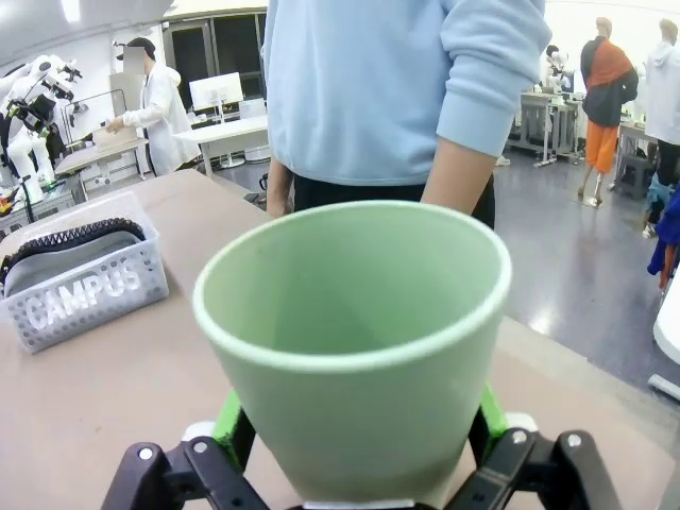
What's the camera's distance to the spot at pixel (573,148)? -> Around 423.0cm
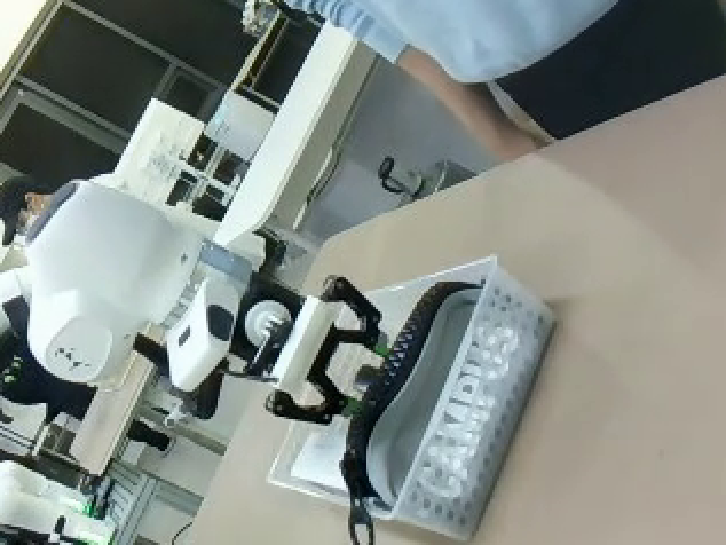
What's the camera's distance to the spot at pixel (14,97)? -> Around 542.2cm
